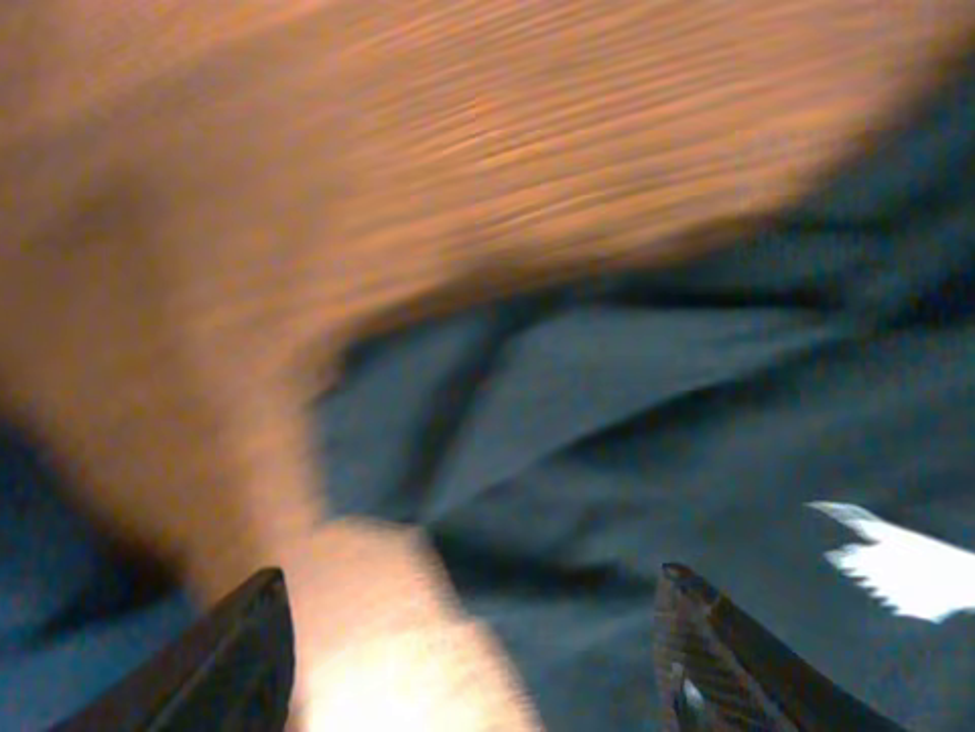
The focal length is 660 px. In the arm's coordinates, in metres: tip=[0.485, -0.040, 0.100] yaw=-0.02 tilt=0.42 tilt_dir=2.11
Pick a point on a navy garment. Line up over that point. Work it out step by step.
Navy garment: at (608, 428)
Going straight down, the gripper lands at: (555, 445)
Offset right in the image ≈ 0.015 m
Offset up in the image ≈ 0.006 m
Image right, in the arm's axes = (cos(yaw), sin(yaw)) = (cos(-0.02), sin(-0.02)) = (1.000, -0.020)
Image up, in the arm's axes = (-sin(yaw), cos(yaw)) = (0.020, 1.000)
Move = offset right · image right + offset up · image up = 0.015 · (1.000, -0.020) + 0.006 · (0.020, 1.000) = (0.015, 0.006) m
New position = tip + move = (0.485, -0.040) + (0.015, 0.006) = (0.500, -0.034) m
Distance to move = √(0.015² + 0.006²) = 0.016 m
Lined up to begin with (within 0.02 m)? 0.016 < 0.02, so yes
